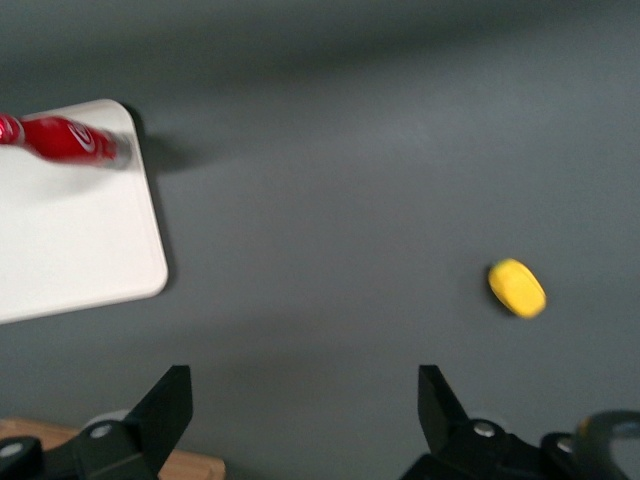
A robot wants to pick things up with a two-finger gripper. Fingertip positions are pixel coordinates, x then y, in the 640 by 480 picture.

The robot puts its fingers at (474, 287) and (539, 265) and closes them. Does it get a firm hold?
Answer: Yes

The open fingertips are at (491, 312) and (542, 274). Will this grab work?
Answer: Yes

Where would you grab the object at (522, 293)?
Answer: [[490, 302], [533, 270]]

